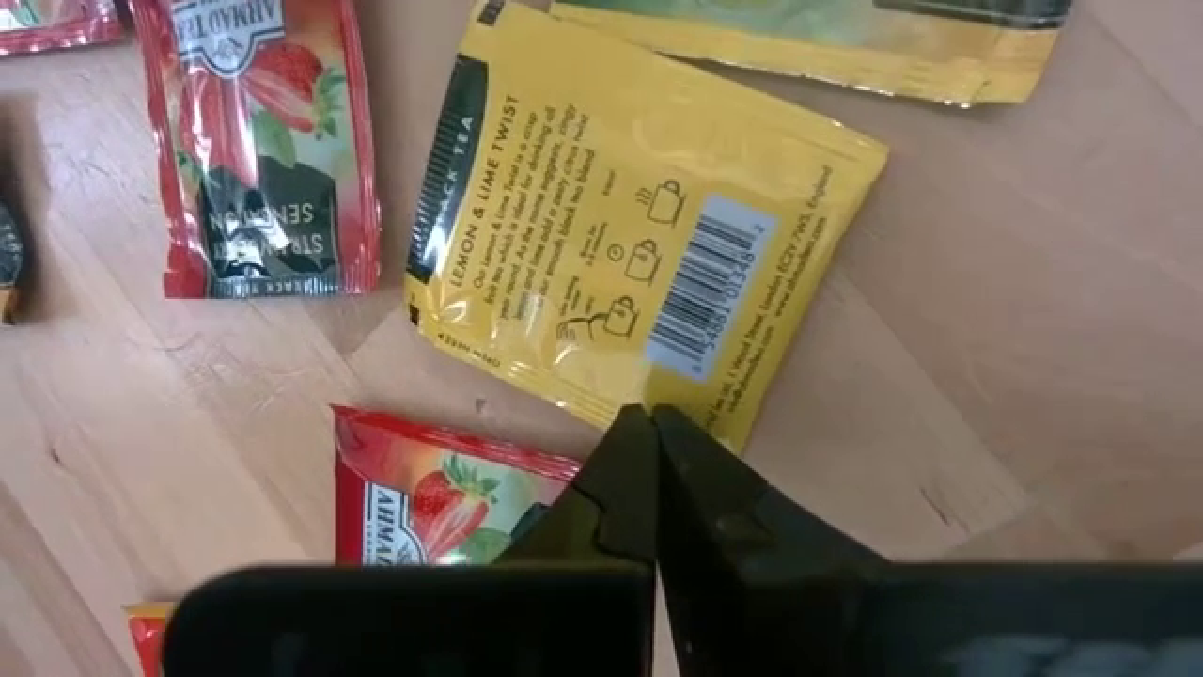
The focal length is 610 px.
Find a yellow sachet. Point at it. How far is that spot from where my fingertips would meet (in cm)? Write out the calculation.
Where the fingertips would meet: at (658, 439), depth: about 10.9 cm
Yellow sachet: at (640, 254), depth: about 10.7 cm
Ahead = object depth - fingertip depth = 10.7 - 10.9 = -0.2 cm
Right of the fingertips: about -0.3 cm
Down from the fingertips: about -3.3 cm
Distance = sqrt(ahead^2 + right^2 + down^2) = sqrt((-0.2)^2 + (-0.3)^2 + (-3.3)^2) = 3.3 cm
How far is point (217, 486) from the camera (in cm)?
16.2
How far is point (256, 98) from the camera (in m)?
0.131
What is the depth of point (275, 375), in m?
0.149
